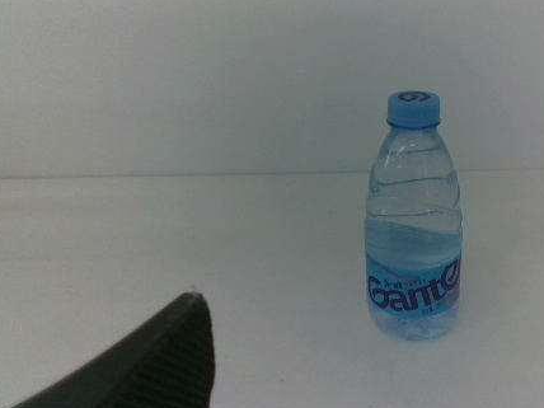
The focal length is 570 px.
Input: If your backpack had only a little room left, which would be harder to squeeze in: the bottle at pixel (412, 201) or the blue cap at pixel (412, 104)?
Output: The bottle
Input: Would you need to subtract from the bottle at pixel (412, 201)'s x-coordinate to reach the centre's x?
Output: Yes
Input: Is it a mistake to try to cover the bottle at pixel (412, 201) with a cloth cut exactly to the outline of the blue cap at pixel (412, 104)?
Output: Yes
